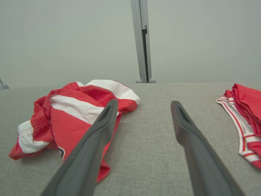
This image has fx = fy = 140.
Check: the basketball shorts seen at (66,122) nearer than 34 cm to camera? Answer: Yes
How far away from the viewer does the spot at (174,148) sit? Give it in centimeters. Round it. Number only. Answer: 20
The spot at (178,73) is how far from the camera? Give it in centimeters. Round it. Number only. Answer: 68
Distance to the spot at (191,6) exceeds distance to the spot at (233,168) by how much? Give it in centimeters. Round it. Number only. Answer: 35
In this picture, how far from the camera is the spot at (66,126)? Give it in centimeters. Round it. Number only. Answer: 21
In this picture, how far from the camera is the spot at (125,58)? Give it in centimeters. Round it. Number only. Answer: 70
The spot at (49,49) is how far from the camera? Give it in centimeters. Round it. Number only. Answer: 77
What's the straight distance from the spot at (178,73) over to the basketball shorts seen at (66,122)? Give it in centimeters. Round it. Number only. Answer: 60
